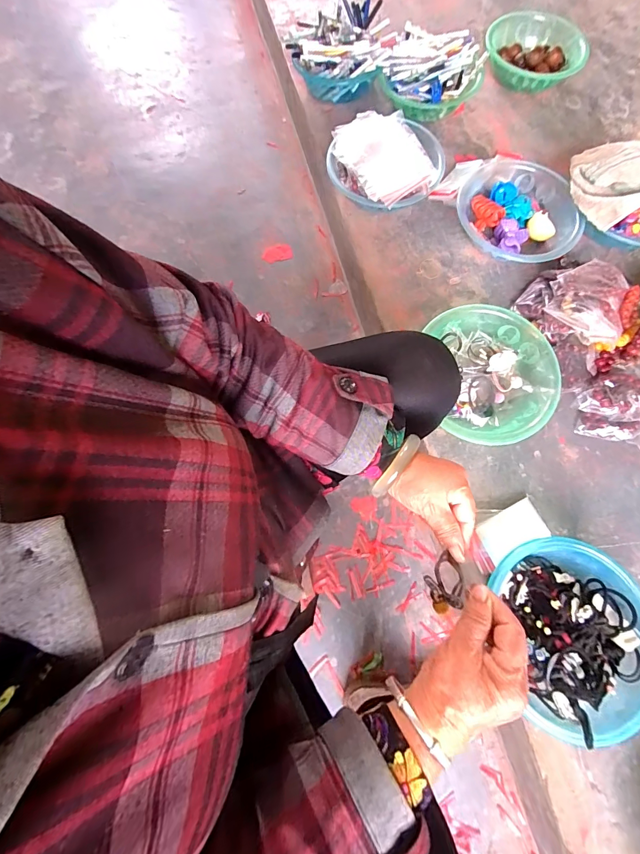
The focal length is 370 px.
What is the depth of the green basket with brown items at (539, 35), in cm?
88.7
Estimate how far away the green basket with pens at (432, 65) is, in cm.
82.0
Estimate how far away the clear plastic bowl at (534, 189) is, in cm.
74.0
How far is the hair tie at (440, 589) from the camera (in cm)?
36.6
